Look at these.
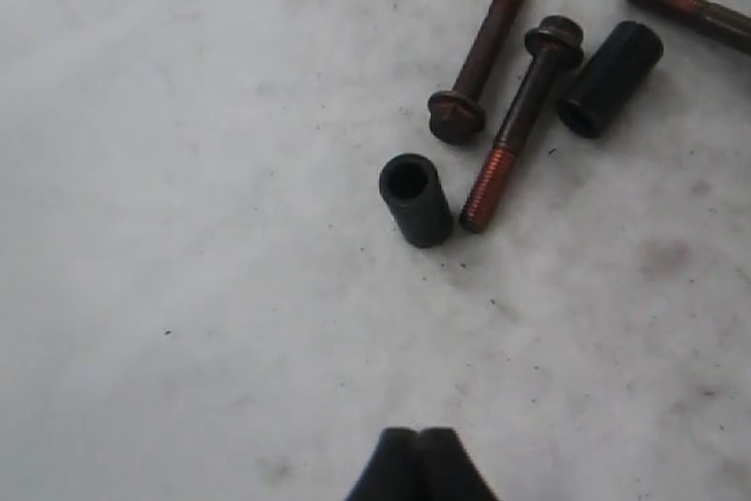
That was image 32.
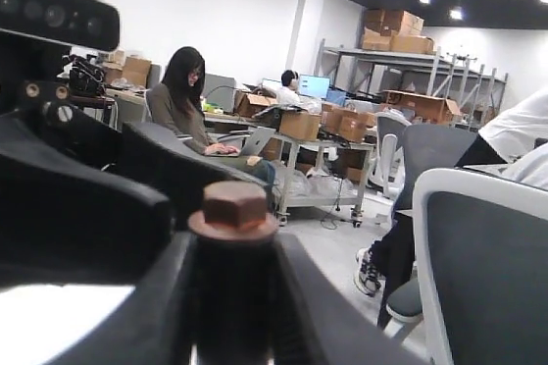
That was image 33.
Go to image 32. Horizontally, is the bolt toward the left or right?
Right
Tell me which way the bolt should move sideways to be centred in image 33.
Right
